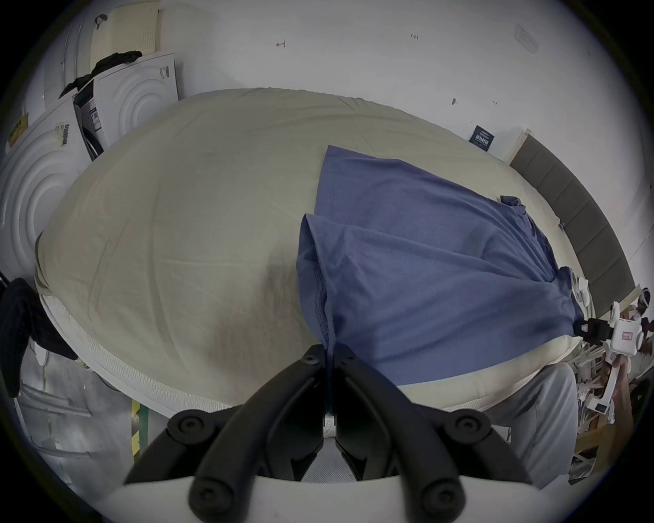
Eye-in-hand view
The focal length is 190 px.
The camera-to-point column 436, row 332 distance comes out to 6.3 inches.
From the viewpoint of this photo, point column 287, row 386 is 2.5 inches away.
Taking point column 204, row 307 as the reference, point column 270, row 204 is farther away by 2.8 inches.
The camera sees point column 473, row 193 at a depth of 12.4 inches.
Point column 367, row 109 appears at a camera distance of 22.1 inches.
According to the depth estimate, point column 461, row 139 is 27.4 inches from the camera.
